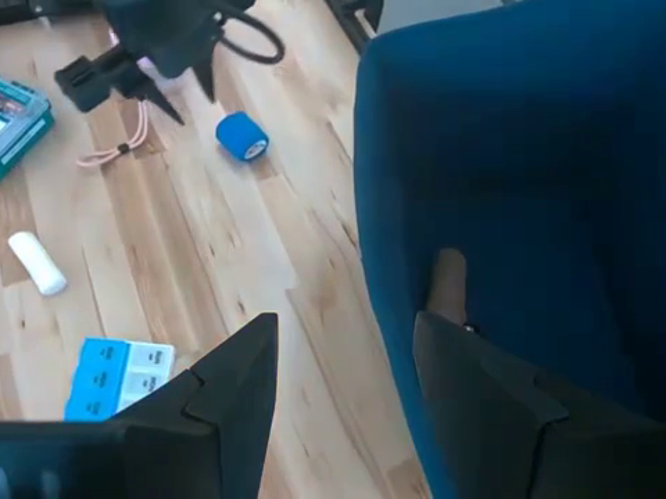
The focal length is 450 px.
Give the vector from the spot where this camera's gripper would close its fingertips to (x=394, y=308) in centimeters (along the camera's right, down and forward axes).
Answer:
(3.6, 1.9, 18.4)

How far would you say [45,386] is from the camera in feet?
1.43

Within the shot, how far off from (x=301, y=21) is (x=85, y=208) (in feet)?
1.44

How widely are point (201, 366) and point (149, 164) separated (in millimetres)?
548

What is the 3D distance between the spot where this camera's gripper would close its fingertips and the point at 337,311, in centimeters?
41.2

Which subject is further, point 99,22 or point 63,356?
point 99,22

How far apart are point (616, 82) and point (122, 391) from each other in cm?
55.5

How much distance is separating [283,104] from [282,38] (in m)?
0.13

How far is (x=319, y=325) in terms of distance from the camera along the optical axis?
1.667 feet

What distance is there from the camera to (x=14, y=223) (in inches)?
19.75

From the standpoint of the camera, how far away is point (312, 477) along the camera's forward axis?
443 millimetres

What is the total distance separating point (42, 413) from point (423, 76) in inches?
19.30

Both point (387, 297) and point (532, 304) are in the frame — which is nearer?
point (387, 297)

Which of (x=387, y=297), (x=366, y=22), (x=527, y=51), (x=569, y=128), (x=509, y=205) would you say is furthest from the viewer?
(x=366, y=22)

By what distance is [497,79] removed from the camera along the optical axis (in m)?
0.43

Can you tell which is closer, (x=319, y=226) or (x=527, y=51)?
(x=527, y=51)

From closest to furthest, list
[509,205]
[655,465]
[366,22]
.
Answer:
[655,465]
[509,205]
[366,22]

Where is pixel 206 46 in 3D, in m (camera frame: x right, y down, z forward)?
(-0.103, -0.165, 0.358)

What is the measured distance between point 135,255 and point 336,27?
1.558ft

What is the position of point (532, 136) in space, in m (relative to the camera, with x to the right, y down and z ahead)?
(0.216, -0.123, 0.505)

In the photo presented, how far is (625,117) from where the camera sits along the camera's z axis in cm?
46.2

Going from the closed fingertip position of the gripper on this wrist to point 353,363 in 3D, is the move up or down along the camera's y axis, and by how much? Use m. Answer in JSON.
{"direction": "down", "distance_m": 0.107}

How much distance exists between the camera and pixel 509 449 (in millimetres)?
67

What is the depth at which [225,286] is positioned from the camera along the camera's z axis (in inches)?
20.09

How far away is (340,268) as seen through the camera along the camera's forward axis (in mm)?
541

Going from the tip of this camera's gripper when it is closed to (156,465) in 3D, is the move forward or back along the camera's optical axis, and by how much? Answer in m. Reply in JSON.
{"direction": "back", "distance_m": 0.070}

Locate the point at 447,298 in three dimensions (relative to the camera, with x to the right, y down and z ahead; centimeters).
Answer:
(11.7, 5.1, 47.3)
